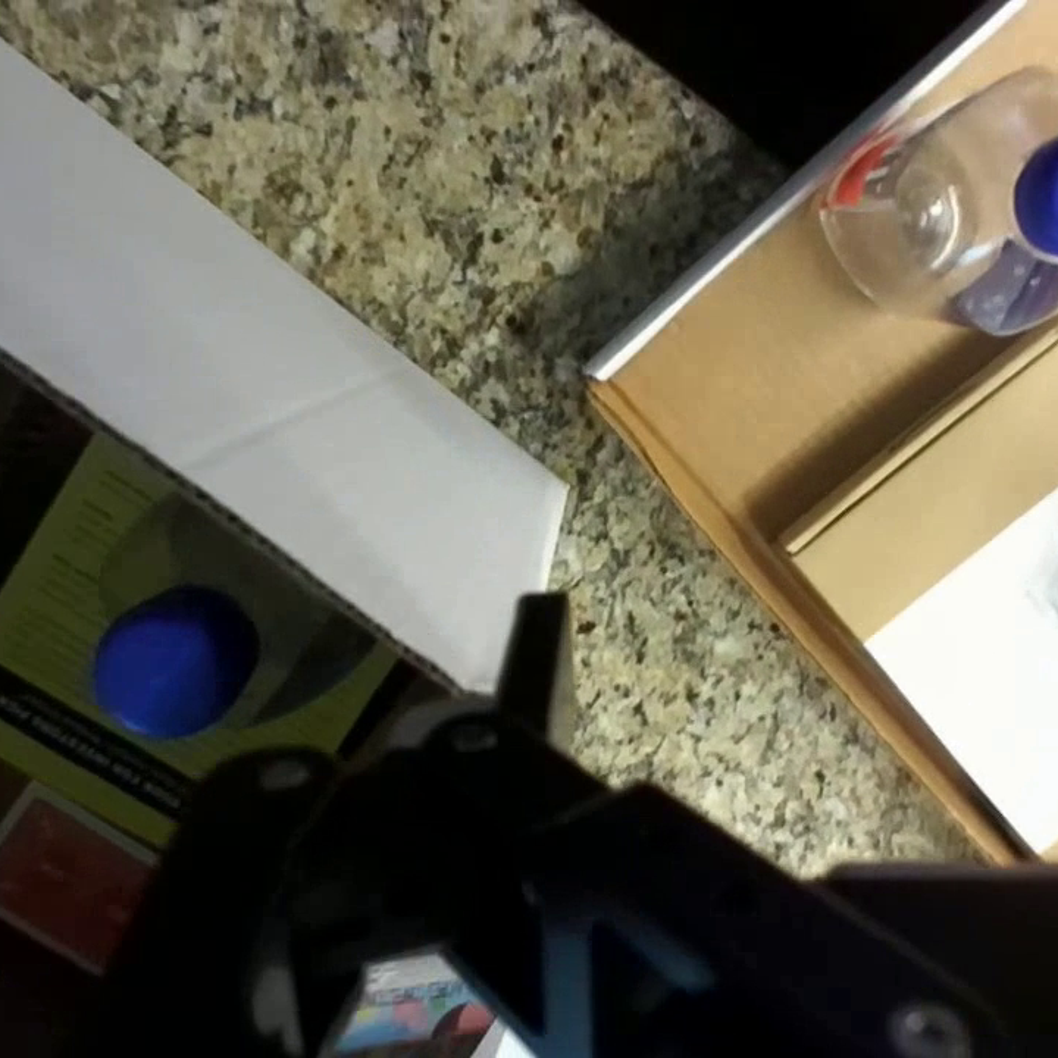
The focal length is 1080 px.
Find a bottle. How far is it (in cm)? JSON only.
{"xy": [986, 207], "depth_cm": 28.9}
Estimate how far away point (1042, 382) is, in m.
0.42
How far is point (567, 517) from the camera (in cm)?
45.6
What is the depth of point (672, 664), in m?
0.47
